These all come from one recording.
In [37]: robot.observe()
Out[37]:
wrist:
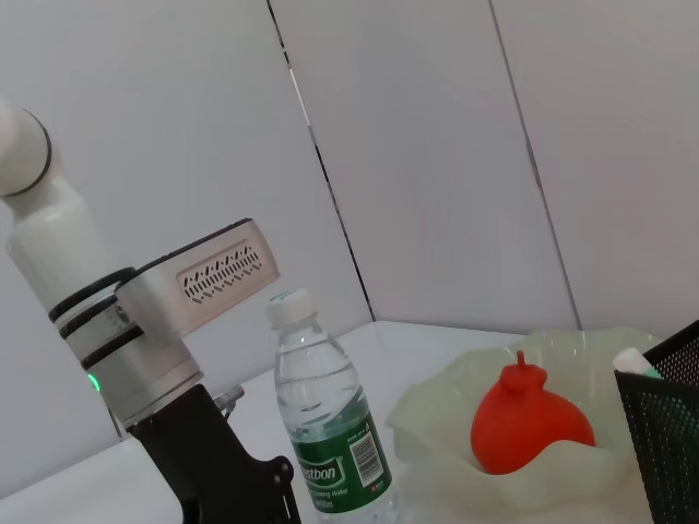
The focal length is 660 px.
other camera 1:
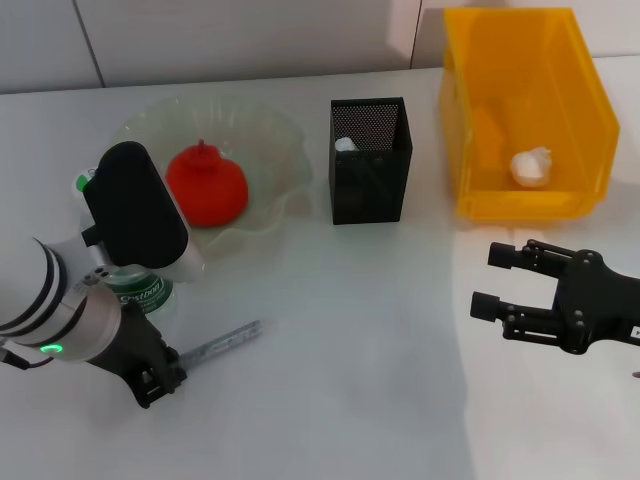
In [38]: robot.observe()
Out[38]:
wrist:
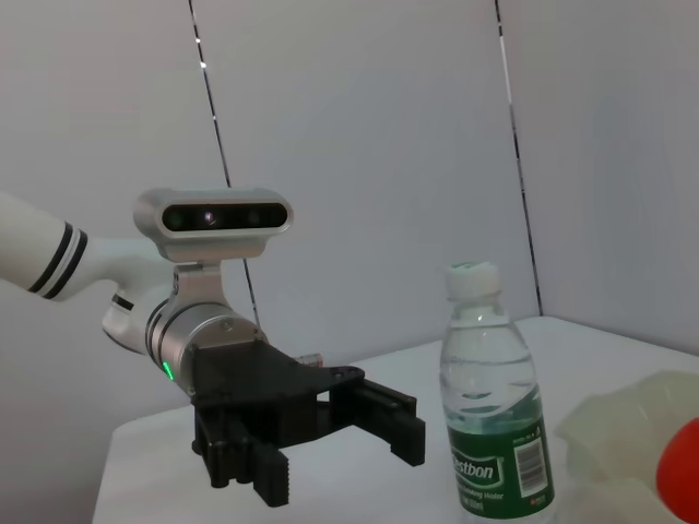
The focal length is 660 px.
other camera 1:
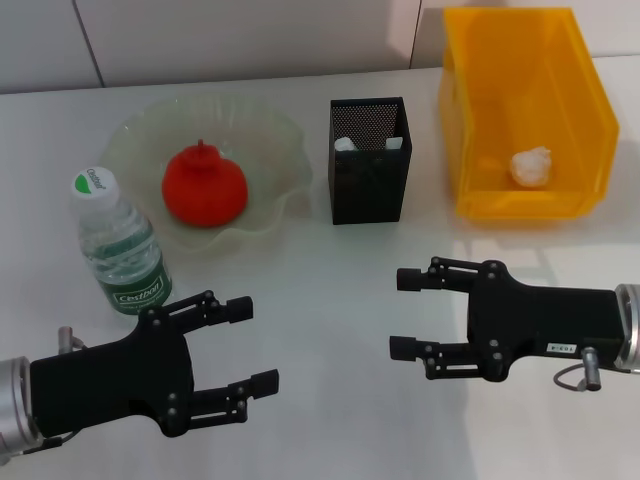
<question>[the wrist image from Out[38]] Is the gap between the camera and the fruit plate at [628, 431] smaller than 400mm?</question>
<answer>no</answer>
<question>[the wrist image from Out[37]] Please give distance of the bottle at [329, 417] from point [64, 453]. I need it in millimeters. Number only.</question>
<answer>534</answer>
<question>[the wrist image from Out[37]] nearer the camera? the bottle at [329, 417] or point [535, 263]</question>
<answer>bottle at [329, 417]</answer>
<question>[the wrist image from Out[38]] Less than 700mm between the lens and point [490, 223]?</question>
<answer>no</answer>
